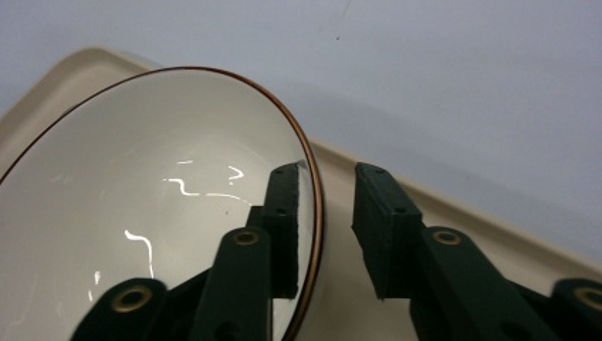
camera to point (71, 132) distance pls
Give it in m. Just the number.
0.134
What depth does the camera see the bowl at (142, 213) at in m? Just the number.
0.159
